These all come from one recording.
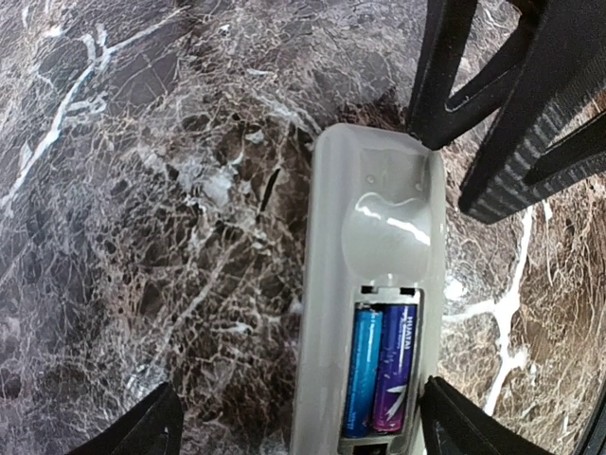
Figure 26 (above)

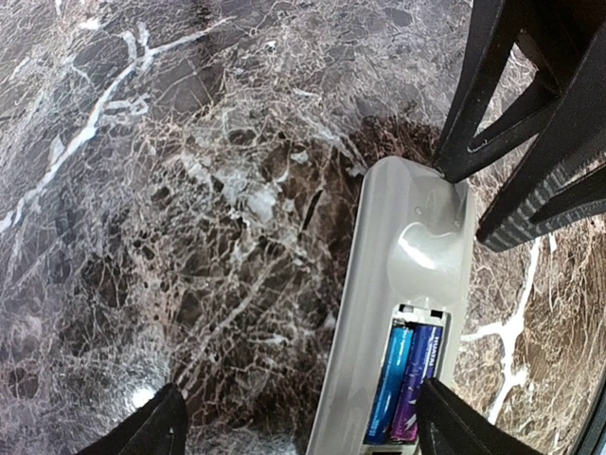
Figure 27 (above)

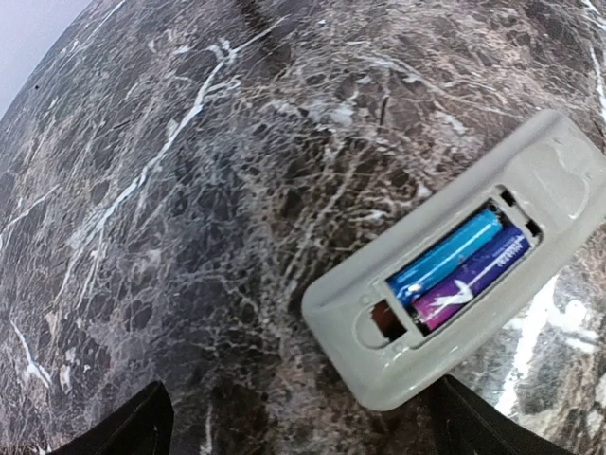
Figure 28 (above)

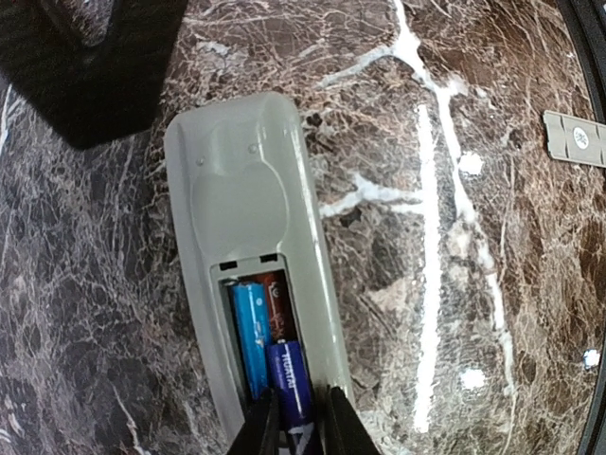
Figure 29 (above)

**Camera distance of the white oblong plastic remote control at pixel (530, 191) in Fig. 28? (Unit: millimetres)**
It's 86 mm away.

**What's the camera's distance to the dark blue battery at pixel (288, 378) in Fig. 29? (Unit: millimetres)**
89 mm, roughly.

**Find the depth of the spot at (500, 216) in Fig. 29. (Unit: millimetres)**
It's about 115 mm away.

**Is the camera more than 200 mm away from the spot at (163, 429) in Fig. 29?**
No

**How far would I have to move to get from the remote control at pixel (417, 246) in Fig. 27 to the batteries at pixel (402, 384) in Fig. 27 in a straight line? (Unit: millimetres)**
About 47 mm, straight-line.

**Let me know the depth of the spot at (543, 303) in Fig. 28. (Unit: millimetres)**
About 93 mm from the camera.

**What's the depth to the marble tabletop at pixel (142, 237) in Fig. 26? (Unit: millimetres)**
I'd estimate 111 mm.

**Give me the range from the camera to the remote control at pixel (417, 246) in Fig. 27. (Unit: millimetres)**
105 mm from the camera.

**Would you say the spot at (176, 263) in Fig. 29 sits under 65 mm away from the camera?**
No

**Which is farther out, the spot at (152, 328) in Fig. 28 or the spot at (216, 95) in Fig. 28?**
The farther one is the spot at (216, 95) in Fig. 28.

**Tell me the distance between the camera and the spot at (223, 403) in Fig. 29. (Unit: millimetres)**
It's roughly 97 mm from the lens.

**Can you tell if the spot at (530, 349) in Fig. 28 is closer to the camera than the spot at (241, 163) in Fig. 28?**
Yes

